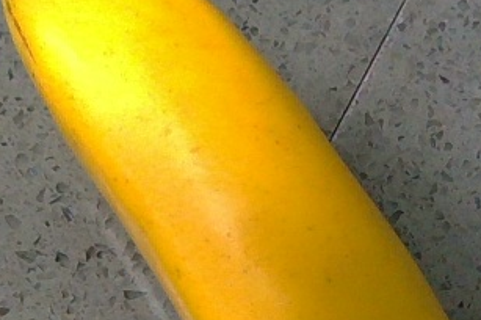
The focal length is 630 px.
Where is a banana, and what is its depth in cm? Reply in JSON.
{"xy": [278, 289], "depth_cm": 8.2}
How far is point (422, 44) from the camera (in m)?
0.136
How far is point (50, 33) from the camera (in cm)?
9.3
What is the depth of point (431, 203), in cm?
12.8
